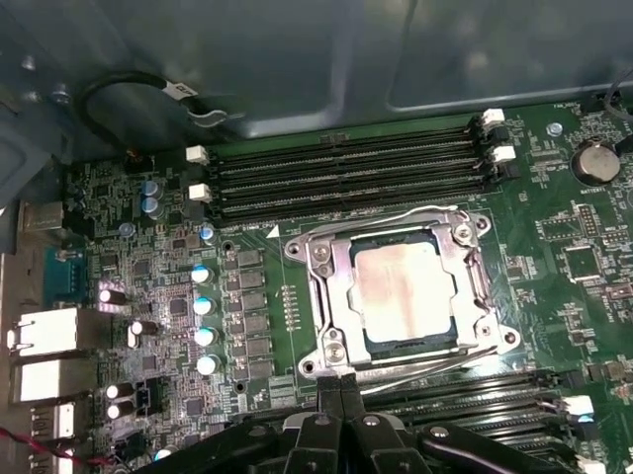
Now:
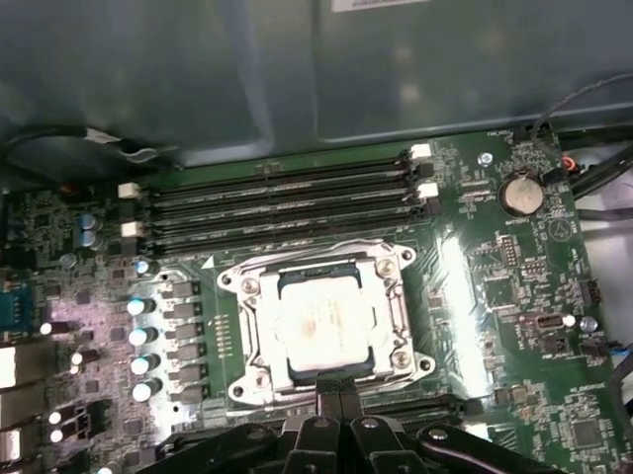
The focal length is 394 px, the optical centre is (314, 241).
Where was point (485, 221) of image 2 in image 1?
[559, 190]
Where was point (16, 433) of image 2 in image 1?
[70, 406]
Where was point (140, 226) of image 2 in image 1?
[208, 190]
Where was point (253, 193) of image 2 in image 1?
[320, 160]
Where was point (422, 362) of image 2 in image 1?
[507, 335]
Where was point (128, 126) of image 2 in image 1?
[202, 82]
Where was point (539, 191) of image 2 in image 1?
[615, 158]
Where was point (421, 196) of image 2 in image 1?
[498, 158]
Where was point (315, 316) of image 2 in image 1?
[391, 284]
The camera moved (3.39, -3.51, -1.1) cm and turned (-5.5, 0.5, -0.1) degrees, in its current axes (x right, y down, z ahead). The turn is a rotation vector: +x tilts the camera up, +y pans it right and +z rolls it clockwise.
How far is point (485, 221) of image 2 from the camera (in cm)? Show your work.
Same point in image 1: (559, 190)
Lens distortion: small
With the camera's turn undone = (559, 190) rotated by (5.5, -0.5, 0.1) degrees = (559, 152)
Shift in x = 559 - 485 = 74 px
Pixels from centre = 559 - 314 = 245 px
Depth = (focal length · move right - pixels from centre · move ahead) / shift = (394 · 3.39 - 245 · (-1.1)) / 74 = (1335.66 - (-269.5)) / 74 = 1605.16 / 74 = 21.7 cm
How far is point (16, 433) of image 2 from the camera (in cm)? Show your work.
Same point in image 1: (70, 406)
Lens distortion: small
With the camera's turn undone = (70, 406) rotated by (5.5, -0.5, 0.1) degrees = (73, 363)
Shift in y = 363 - 433 = -70 px
Pixels from centre = 363 - 241 = 122 px
Depth = (focal length · move down - pixels from centre · move ahead) / shift = (394 · (-3.51) - 122 · (-1.1)) / (-70) = (-1382.94 - (-134.2)) / (-70) = -1248.74 / (-70) = 17.8 cm
